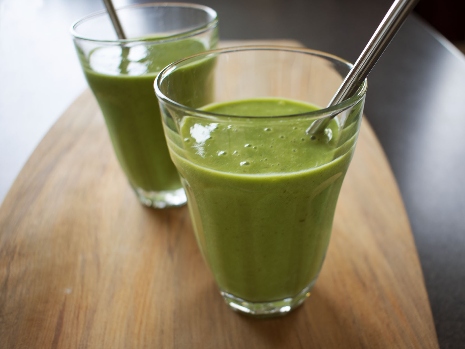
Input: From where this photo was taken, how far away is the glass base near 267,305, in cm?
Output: 31.8
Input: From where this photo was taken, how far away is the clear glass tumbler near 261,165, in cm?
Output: 27.3
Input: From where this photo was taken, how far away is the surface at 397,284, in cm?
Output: 33.0
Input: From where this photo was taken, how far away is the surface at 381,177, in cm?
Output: 40.9
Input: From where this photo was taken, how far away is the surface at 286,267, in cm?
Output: 30.4
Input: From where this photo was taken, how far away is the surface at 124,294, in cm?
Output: 32.7
